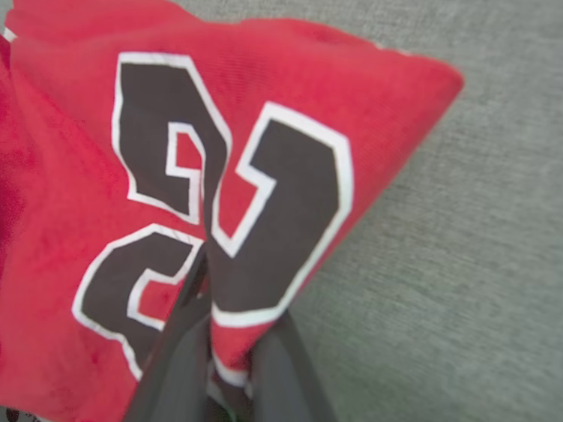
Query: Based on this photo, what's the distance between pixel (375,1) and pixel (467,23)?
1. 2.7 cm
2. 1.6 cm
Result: 1.
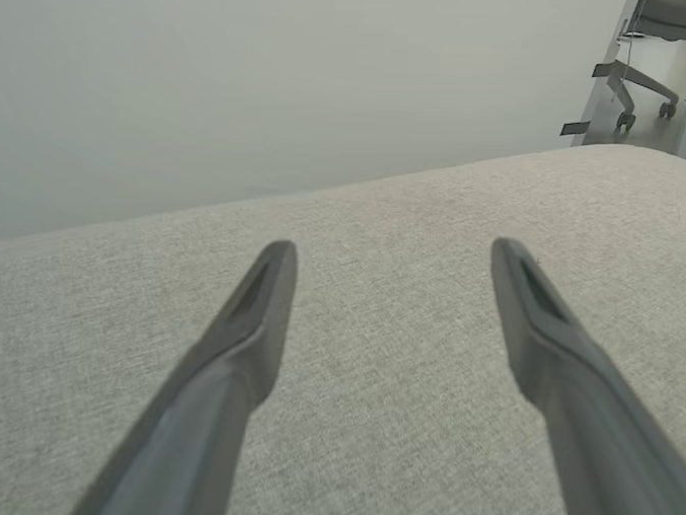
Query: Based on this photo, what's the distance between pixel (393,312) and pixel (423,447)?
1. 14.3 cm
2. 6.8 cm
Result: 2.
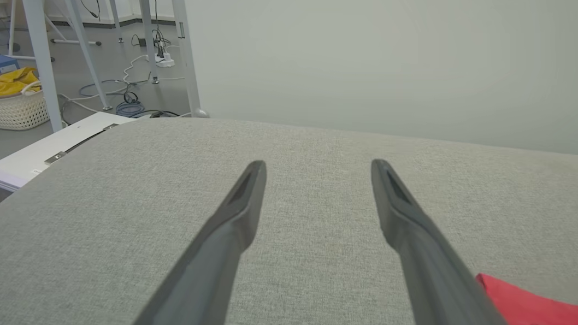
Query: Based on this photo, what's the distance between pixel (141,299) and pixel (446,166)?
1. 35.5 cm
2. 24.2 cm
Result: 1.
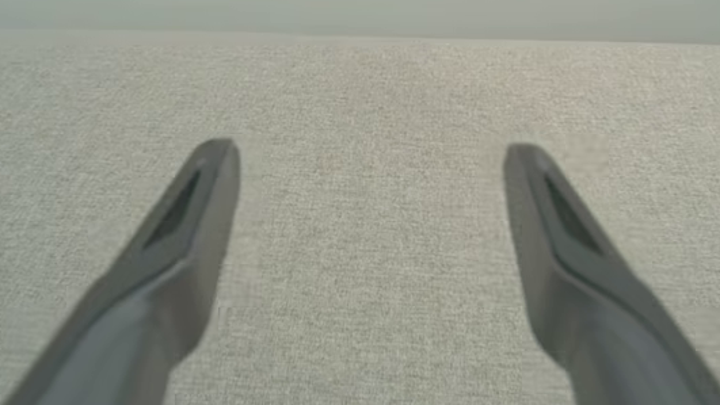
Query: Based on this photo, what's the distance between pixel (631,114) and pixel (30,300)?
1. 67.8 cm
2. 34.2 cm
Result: 2.
